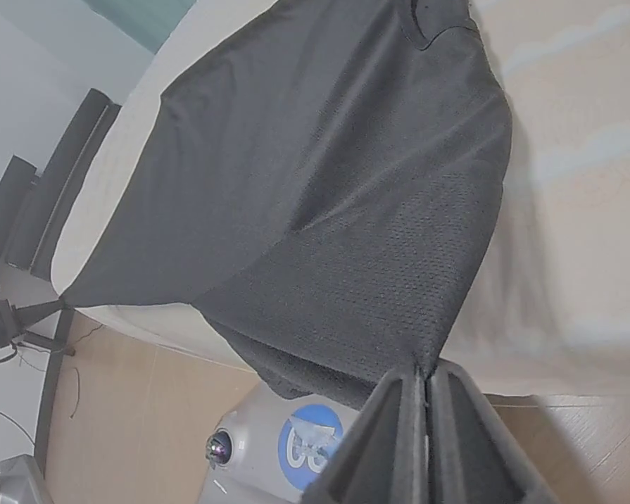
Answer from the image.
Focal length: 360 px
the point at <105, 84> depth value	224 centimeters
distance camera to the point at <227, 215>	30 centimeters
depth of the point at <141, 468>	119 centimeters
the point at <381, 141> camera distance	20 centimeters
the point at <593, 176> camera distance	12 centimeters
